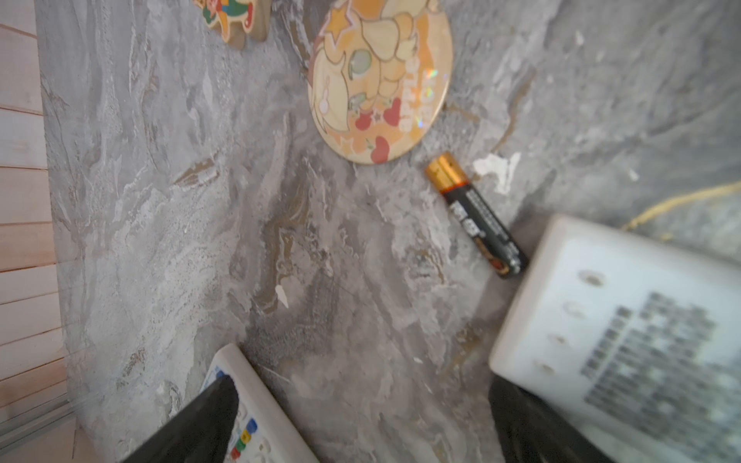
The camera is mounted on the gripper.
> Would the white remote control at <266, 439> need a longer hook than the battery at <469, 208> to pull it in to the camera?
Yes.
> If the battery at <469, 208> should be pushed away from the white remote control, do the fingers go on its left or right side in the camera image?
Left.
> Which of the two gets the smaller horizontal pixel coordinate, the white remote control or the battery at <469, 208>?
The white remote control.
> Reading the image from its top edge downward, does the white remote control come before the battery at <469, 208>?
No.
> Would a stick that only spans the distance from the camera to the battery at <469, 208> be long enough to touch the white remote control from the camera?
No.
